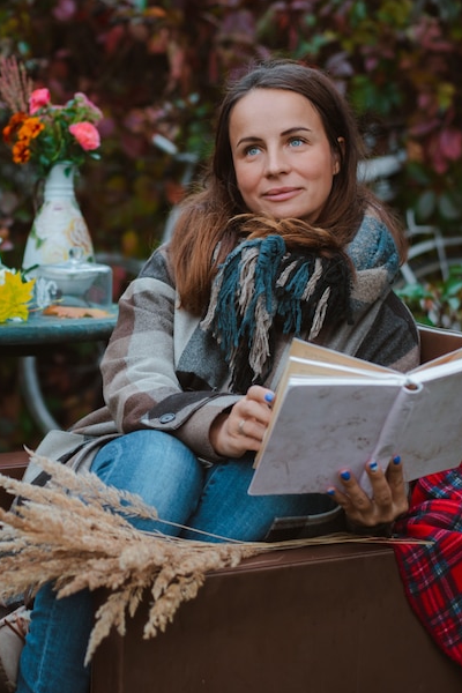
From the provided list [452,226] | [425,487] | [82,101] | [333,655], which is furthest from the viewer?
[452,226]

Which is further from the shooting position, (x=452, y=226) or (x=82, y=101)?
(x=452, y=226)

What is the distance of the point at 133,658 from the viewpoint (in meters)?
2.70

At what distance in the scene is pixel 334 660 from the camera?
2.96m

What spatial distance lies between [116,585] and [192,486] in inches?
28.2

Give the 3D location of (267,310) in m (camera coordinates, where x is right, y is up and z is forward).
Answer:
(0.06, 0.06, 3.37)

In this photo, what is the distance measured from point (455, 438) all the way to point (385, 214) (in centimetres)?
102

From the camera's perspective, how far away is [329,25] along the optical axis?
7469 mm

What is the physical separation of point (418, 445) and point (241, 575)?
1.02ft

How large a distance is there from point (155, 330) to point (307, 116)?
491 mm

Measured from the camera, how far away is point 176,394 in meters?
3.35

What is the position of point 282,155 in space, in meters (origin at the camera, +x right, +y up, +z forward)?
(0.09, 0.35, 3.63)

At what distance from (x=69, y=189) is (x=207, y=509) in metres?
1.97

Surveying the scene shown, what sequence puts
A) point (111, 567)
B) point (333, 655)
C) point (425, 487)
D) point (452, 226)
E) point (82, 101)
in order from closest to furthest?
point (111, 567) < point (333, 655) < point (425, 487) < point (82, 101) < point (452, 226)

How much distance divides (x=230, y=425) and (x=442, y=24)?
15.2ft

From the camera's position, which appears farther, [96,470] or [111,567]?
[96,470]

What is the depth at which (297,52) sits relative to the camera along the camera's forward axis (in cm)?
737

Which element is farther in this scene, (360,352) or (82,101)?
(82,101)

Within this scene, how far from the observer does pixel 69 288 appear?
4728 mm

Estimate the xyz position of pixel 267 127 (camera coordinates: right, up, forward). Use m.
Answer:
(0.07, 0.41, 3.65)

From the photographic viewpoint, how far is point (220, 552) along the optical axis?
9.09ft

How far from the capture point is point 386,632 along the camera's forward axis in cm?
301

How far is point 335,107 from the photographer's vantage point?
3.77 meters
